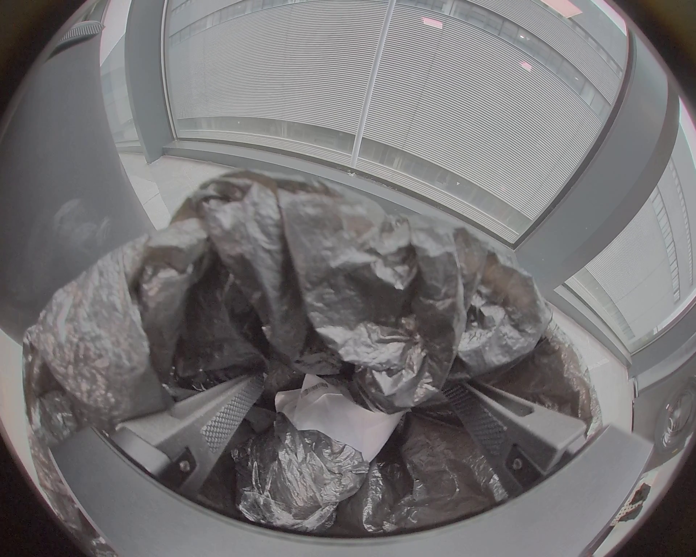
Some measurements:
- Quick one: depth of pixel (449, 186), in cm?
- 41.8 centimetres
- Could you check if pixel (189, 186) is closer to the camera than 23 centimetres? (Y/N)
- N
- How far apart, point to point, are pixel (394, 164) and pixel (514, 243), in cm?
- 41.3 centimetres
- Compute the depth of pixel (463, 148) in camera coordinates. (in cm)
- 33.7 centimetres
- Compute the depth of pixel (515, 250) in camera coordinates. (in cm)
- 42.8 centimetres
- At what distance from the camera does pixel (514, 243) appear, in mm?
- 435 millimetres
